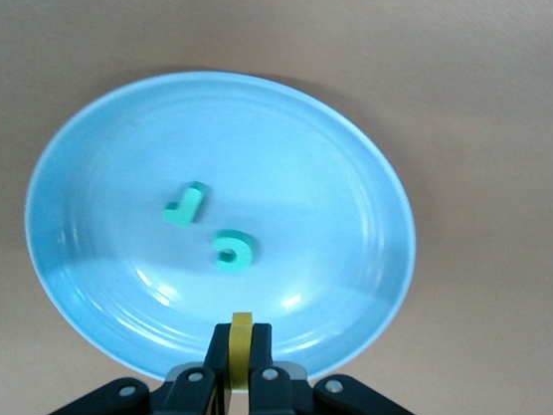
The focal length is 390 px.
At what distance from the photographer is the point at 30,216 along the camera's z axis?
7.26 inches

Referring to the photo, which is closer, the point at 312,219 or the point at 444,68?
the point at 444,68

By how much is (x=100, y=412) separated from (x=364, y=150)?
5.44 inches

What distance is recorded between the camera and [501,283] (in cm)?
23.8

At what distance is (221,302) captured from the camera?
9.43 inches

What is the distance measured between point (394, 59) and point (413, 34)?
0.012 m

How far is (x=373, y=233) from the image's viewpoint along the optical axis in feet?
0.677

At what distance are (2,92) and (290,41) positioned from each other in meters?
0.140

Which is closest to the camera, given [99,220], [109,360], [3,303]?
[99,220]

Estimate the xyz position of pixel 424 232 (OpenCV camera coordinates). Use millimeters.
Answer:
(83, 14, 219)

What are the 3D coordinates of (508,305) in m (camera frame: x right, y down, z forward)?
(0.147, 0.062, 0.247)

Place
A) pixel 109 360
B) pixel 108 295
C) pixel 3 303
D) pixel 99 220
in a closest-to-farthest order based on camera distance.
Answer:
pixel 99 220, pixel 108 295, pixel 3 303, pixel 109 360

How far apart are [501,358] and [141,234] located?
0.839 feet

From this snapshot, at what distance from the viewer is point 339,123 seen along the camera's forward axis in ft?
0.542

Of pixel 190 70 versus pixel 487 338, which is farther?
pixel 487 338

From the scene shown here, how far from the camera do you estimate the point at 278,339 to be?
24.8 centimetres

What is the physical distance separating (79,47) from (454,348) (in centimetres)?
28.7

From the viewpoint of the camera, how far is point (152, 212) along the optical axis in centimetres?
20.8

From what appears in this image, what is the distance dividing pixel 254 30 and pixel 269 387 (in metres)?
0.141

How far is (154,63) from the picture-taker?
0.174m

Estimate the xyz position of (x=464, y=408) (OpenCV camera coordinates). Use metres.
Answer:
(0.145, 0.154, 0.299)

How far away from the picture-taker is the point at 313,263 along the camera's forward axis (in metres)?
0.222

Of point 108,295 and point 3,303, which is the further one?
point 3,303
